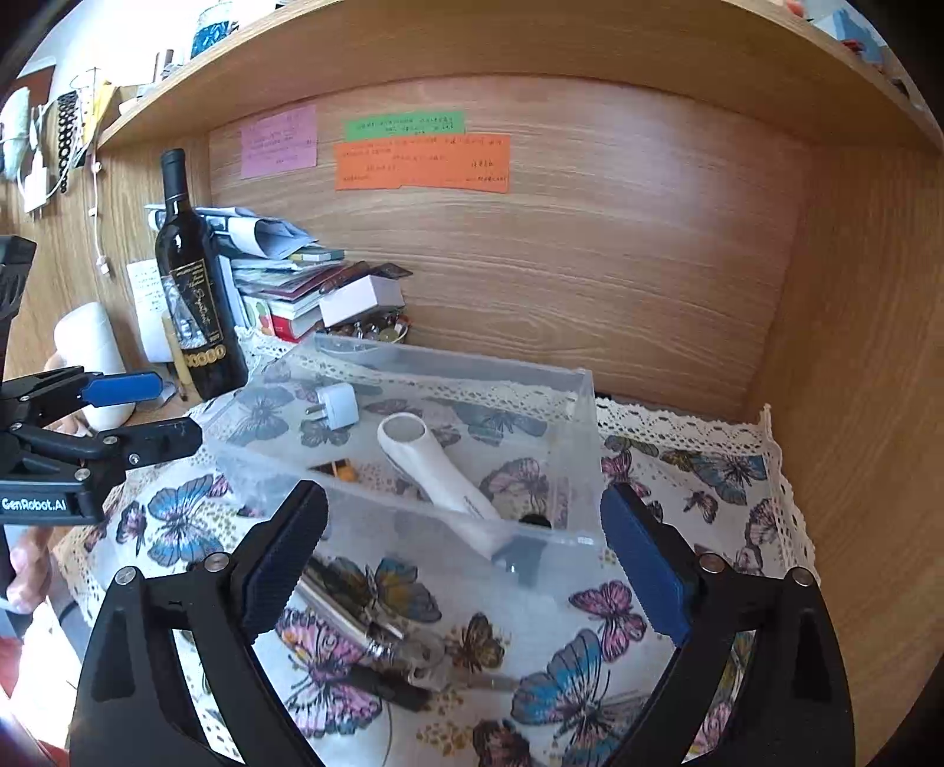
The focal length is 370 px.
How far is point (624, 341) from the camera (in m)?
0.37
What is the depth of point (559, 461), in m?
0.30
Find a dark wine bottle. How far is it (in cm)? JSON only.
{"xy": [195, 289], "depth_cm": 29.1}
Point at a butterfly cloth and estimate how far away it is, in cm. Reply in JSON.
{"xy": [590, 679], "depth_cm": 15.0}
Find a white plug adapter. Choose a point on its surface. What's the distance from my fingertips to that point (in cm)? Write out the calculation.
Where the fingertips would meet: at (465, 492), depth ≈ 12.9 cm
White plug adapter: at (337, 405), depth ≈ 31.0 cm
Forward = object depth - fingertip depth = 31.0 - 12.9 = 18.1 cm
Right of the fingertips ≈ -11.2 cm
Down from the fingertips ≈ -2.5 cm
Total distance = √(forward² + right² + down²) = √(18.1² + (-11.2)² + (-2.5)²) = 21.4 cm
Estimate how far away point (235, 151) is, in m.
0.37
